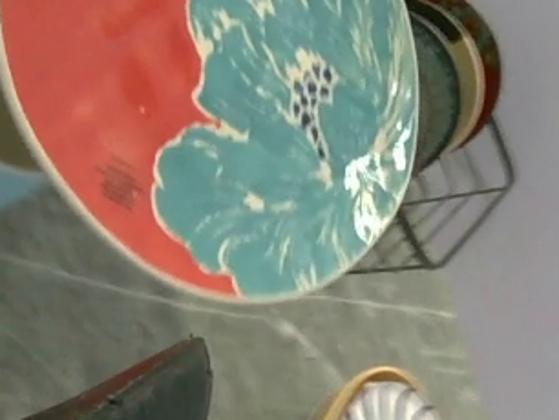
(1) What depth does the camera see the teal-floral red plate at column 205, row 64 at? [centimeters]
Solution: 32.1 centimeters
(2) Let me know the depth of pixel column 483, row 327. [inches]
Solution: 29.4 inches
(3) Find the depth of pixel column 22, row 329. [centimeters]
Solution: 40.8 centimeters
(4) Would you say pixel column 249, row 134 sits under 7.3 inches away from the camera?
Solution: No
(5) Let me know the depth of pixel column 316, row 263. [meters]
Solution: 0.332 meters
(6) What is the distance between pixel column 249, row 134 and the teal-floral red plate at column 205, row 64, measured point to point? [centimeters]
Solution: 3.4 centimeters
